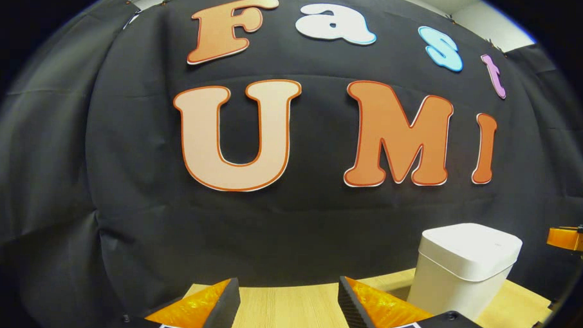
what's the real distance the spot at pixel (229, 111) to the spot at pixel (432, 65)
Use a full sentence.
The estimated distance from the spot at pixel (432, 65) to the spot at pixel (229, 111) is 64.1 centimeters.
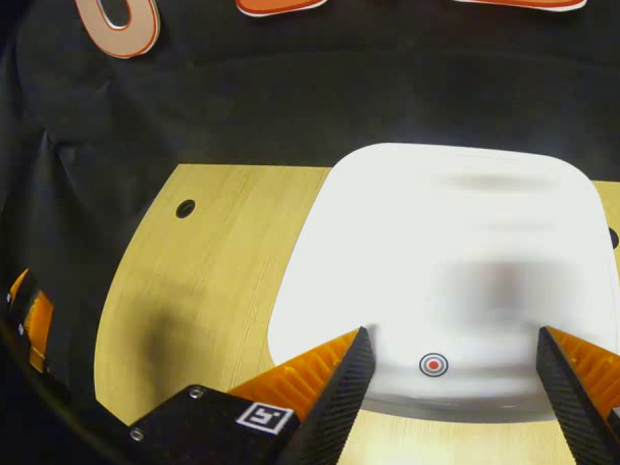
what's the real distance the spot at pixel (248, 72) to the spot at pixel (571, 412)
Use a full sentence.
The estimated distance from the spot at pixel (571, 412) to the spot at pixel (248, 72) is 44.6 centimeters.
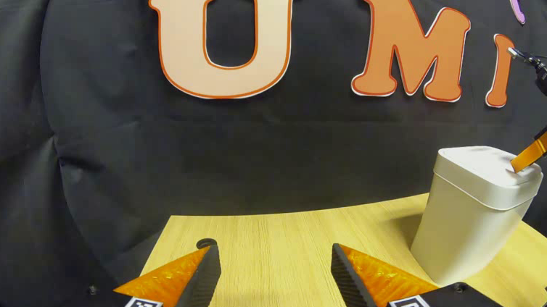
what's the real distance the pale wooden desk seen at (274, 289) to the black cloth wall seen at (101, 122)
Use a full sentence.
The estimated distance from the black cloth wall seen at (101, 122) to the pale wooden desk seen at (274, 289) is 58.1 centimeters.
